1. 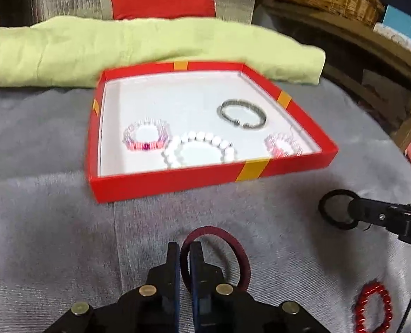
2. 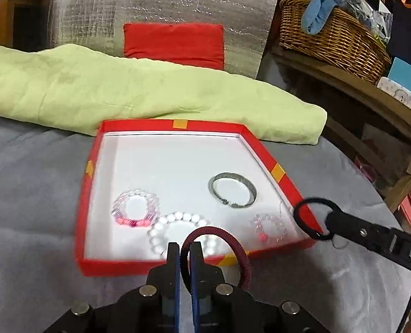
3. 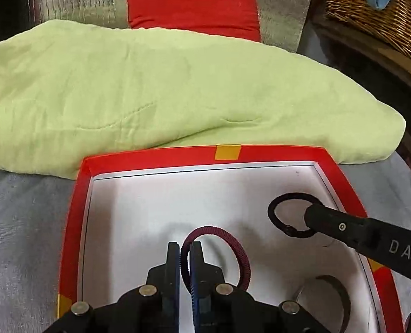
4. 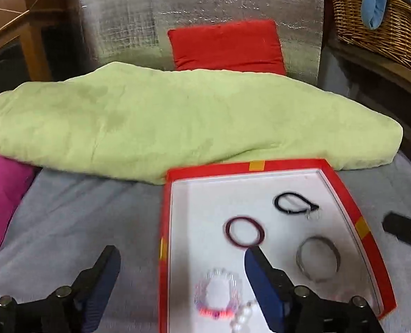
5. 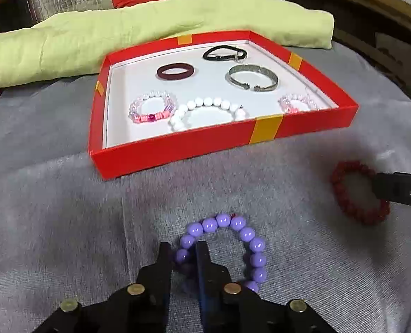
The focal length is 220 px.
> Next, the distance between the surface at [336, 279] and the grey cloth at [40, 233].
I'd say 8.7 in.
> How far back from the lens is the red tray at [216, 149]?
About 6.8 in from the camera.
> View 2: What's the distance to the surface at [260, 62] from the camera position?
It's 36.4 in away.
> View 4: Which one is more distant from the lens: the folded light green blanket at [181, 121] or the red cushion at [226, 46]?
The farther one is the red cushion.
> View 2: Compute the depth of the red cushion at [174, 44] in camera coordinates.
29.7 in from the camera.
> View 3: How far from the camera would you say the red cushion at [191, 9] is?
Somewhere near 20.5 in.
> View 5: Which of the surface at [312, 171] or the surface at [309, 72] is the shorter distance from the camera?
Looks like the surface at [312, 171].
